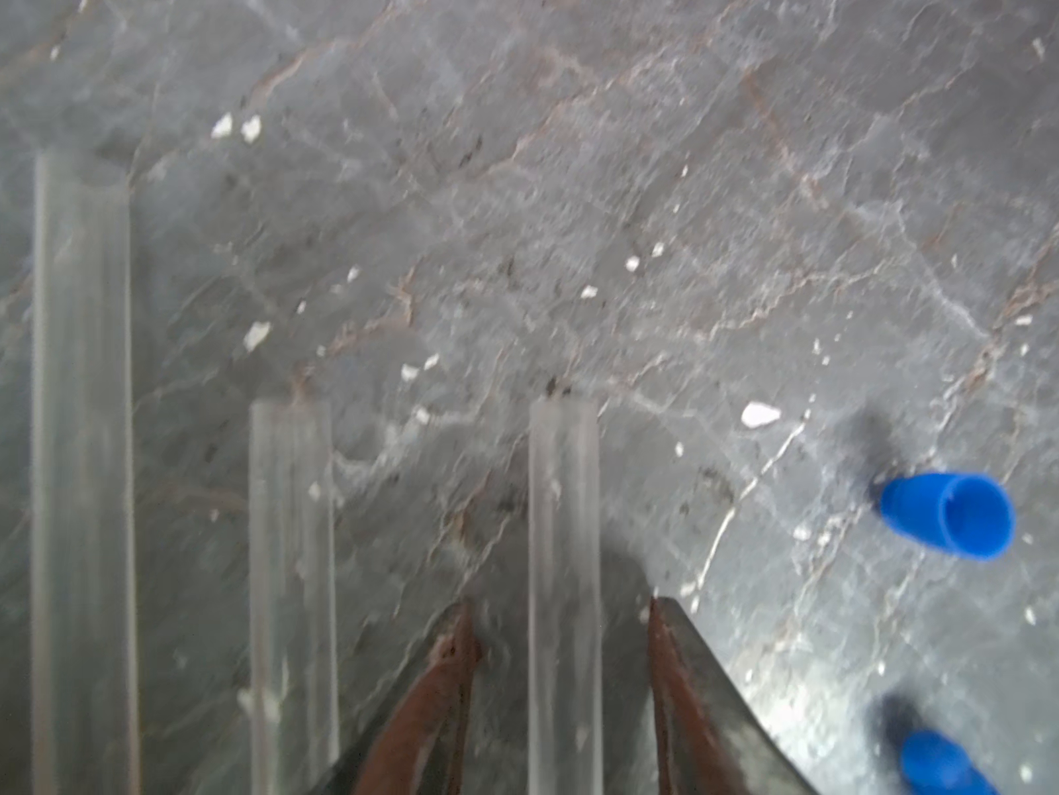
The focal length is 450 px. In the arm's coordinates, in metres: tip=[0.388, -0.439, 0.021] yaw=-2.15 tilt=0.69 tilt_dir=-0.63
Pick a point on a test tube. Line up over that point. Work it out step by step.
Test tube: pixel (566, 691)
Spot straight below the gripper: (558, 626)
Offset right in the picture ≈ 0.002 m
Offset up in the picture ≈ -0.013 m
Picture right, in the arm's axes = (cos(yaw), sin(yaw)) = (cos(-2.15), sin(-2.15)) = (-0.547, -0.837)
Picture up, in the arm's axes = (-sin(yaw), cos(yaw)) = (0.837, -0.547)
Move = offset right × picture right + offset up × picture up = 0.002 × (-0.547, -0.837) + (-0.013) × (0.837, -0.547) = (-0.012, 0.005) m
New position = tip + move = (0.388, -0.439) + (-0.012, 0.005) = (0.376, -0.434) m
Distance to move = √((-0.012)² + 0.005²) = 0.013 m
Already lined up (within 0.02 m)? 0.013 < 0.02, so yes
